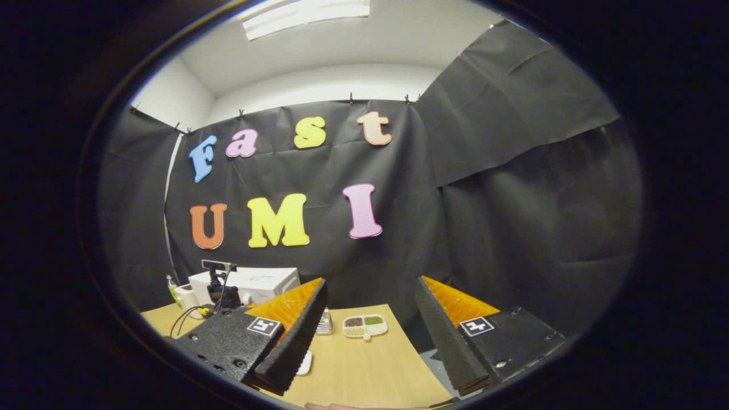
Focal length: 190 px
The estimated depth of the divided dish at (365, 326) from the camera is 54 cm.
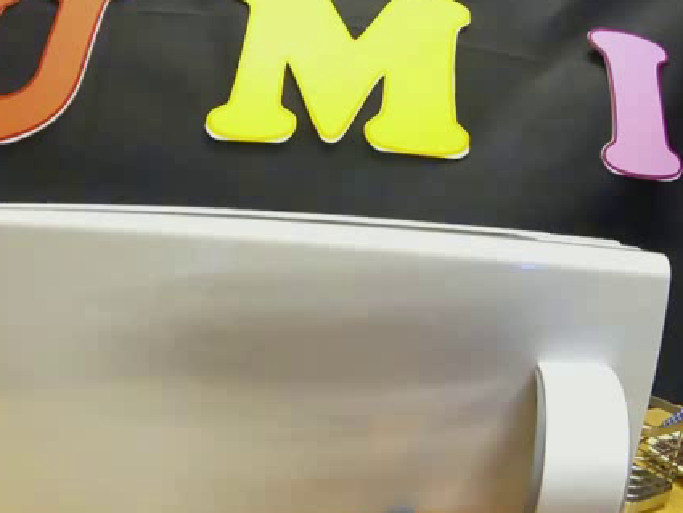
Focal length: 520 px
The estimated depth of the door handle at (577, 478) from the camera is 11 cm.
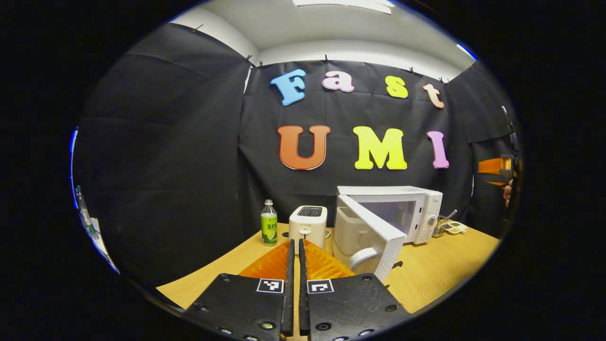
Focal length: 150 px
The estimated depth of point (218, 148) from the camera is 78 cm.
